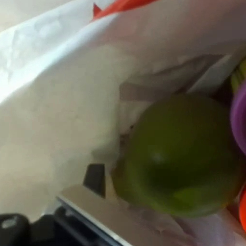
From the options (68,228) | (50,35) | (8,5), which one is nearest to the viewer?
(68,228)

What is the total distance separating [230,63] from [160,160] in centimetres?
5.9

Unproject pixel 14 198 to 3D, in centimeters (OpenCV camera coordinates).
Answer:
(-4.8, 3.4, 15.8)

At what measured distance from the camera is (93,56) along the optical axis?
13.3cm

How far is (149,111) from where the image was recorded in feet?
0.585

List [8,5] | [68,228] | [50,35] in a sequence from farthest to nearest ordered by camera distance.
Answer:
[8,5] → [50,35] → [68,228]

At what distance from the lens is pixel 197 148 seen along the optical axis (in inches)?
6.17

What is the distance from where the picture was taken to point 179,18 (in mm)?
132

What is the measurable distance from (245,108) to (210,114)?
0.93 inches

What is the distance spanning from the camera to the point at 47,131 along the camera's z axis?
0.146 m

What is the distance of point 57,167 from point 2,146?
34mm

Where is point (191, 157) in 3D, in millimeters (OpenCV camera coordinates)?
(31, 16, 157)

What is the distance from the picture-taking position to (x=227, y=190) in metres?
0.163

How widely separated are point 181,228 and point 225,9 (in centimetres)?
15.4

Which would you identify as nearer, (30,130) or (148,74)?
(30,130)

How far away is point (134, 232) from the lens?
0.301 ft

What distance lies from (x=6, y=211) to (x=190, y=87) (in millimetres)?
109

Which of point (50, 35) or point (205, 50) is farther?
point (205, 50)

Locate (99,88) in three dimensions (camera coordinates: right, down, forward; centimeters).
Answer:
(-1.0, -1.5, 15.1)

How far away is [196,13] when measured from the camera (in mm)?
134

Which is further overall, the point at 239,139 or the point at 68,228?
the point at 239,139

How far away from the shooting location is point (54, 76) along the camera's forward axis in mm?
123

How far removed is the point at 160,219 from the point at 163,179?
8.5 centimetres
